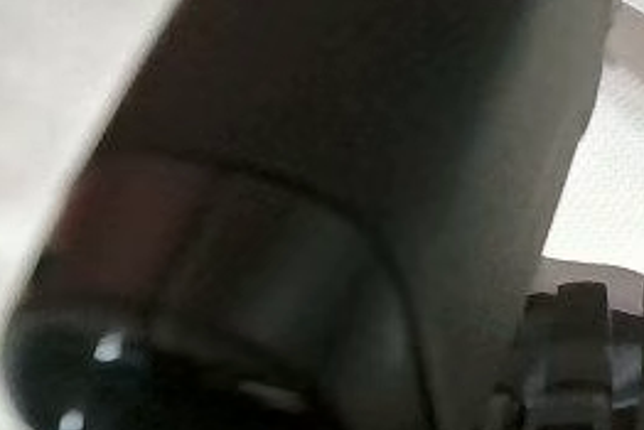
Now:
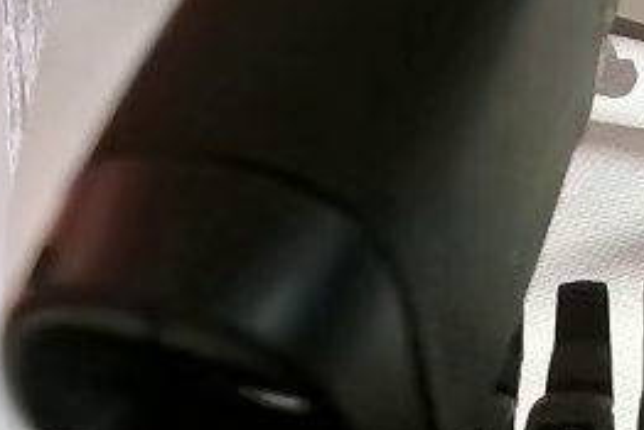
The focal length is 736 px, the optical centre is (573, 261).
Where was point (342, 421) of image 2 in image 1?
on the gripper
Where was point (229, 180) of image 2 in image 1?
on the gripper
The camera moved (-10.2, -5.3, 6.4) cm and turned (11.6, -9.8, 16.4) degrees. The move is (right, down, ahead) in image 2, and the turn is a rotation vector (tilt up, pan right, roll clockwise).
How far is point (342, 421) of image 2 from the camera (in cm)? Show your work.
In image 1: it moves with the camera, so can't triangulate
Depth ≈ 5.2 cm
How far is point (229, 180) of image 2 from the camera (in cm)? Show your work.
In image 1: it moves with the camera, so can't triangulate
Depth ≈ 5.1 cm
